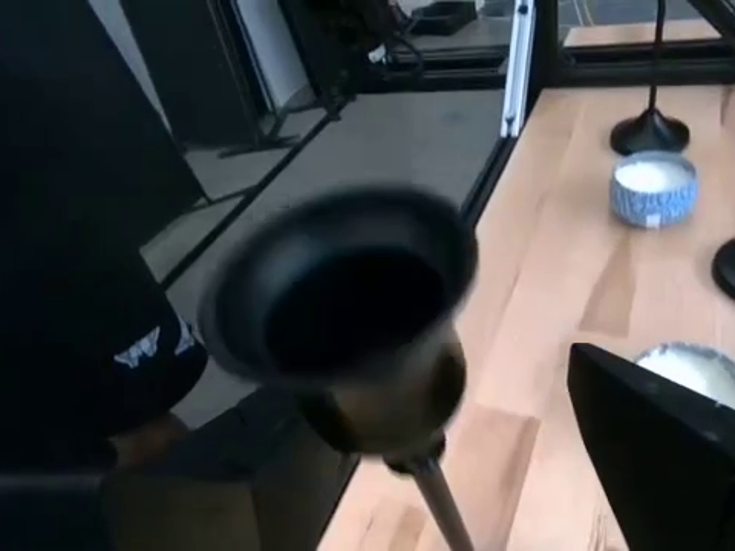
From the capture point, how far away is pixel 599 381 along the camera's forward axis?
0.086 meters

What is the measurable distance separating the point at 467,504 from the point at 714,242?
0.843 ft

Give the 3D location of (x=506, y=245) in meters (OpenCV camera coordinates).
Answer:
(0.113, -0.024, 0.393)

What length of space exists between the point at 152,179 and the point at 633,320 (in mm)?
2318

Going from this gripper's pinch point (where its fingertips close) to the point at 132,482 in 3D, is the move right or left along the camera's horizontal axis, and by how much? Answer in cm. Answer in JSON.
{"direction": "left", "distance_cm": 4.0}

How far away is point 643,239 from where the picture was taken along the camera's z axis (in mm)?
354

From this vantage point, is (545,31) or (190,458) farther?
(545,31)

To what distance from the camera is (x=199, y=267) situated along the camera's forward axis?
212.1cm

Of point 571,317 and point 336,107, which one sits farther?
point 336,107

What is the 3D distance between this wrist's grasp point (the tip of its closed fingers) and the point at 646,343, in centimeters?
24.0

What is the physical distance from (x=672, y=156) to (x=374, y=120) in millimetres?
2534

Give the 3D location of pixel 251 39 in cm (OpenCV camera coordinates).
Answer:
(-63.1, -131.0, 281.4)

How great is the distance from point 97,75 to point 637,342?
2.180 metres

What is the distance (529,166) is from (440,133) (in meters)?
0.129

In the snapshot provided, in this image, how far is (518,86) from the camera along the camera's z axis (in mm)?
515

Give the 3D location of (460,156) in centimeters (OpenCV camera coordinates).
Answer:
(9.7, -12.4, 51.0)

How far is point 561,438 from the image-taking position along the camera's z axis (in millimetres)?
266

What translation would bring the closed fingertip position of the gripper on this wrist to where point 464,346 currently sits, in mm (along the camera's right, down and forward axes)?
(44, 30, 224)

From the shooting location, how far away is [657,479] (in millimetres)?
70

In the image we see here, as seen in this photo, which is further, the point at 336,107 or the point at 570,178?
the point at 336,107

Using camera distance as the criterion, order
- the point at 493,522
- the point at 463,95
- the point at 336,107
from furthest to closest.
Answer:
the point at 336,107 > the point at 463,95 > the point at 493,522

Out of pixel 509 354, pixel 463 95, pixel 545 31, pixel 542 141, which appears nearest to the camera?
pixel 509 354

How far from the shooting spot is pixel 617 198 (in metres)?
0.362

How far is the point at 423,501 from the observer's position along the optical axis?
26.5 cm

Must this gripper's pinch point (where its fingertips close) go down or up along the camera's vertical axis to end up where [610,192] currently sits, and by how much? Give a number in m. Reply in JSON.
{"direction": "up", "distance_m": 0.085}

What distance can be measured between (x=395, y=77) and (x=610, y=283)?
45.5 cm

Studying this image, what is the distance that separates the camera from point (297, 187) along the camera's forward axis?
243.5 centimetres
